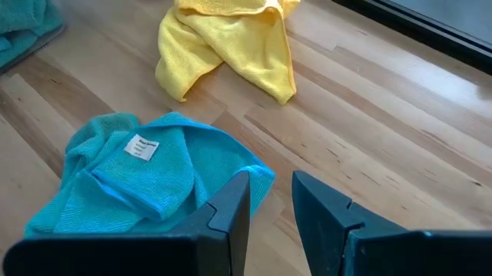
Prompt: How broad is the white tag (m)? Round it. Number only.
Response: 0.02

Prompt: Which one's nearer, the yellow towel or the white tag?
Response: white tag

